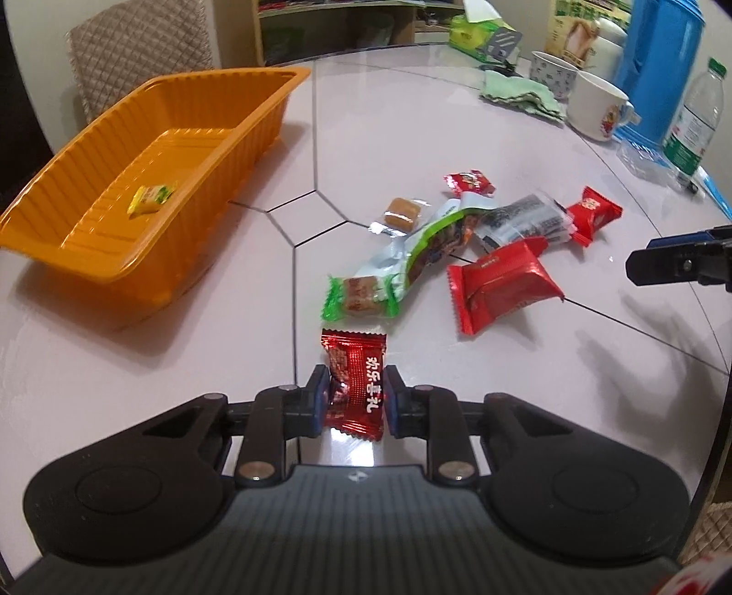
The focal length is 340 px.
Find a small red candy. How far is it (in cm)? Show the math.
Position in the image: (354, 379)
Edge pixels: (350, 435), (353, 331)
Apparent size = sqrt((353 - 350)^2 + (435 - 331)^2) = 104 px
Actual size: about 5.1 cm
Distance = focal length * actual size / apparent size = 340 * 5.1 / 104 = 16.7 cm
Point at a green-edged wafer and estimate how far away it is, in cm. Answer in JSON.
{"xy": [361, 298], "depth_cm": 18.7}
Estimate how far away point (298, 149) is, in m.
0.307
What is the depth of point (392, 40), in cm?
104.8
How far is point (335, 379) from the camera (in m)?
0.157
